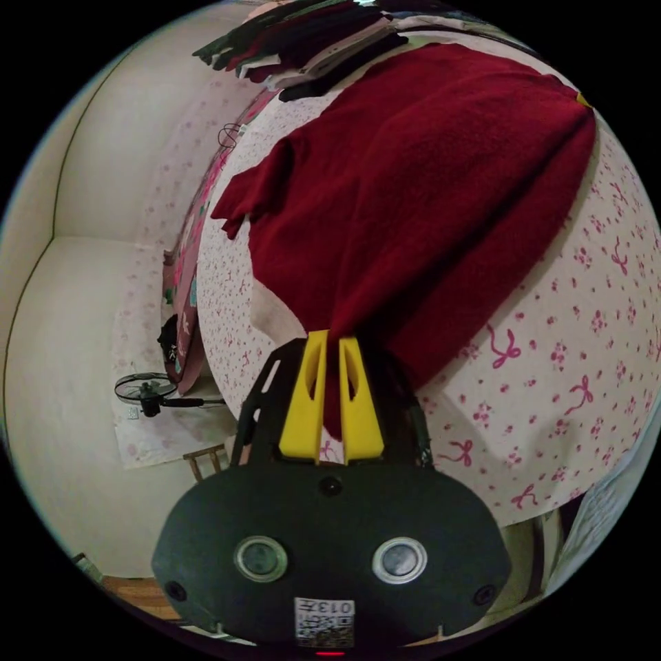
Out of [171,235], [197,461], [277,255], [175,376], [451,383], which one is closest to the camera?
[451,383]

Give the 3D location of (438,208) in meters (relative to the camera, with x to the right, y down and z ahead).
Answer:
(0.080, -0.095, 0.116)

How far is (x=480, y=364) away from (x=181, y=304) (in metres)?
1.776

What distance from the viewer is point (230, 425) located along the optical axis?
1.450m

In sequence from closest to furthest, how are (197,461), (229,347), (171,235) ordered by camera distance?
1. (229,347)
2. (197,461)
3. (171,235)

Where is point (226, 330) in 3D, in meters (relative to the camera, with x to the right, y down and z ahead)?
(-0.250, -0.011, 0.414)

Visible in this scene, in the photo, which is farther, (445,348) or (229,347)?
(229,347)

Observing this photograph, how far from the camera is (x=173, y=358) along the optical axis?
1368mm

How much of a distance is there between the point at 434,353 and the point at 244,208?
40.7 centimetres

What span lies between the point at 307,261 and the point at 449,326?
172 mm

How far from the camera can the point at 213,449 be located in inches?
46.11

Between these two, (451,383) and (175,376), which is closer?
(451,383)

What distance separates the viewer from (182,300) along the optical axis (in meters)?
1.234

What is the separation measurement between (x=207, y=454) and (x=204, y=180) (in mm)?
2704

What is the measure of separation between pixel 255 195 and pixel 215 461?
1.671m

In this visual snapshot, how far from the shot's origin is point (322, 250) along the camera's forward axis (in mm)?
212

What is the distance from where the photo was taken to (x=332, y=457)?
0.219 meters

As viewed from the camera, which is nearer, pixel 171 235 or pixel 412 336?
pixel 412 336

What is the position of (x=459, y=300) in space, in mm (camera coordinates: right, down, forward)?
(95, -26, 126)

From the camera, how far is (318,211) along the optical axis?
212 millimetres

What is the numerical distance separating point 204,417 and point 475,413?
1.823m

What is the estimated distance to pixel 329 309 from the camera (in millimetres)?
208

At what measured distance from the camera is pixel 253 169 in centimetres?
34.8
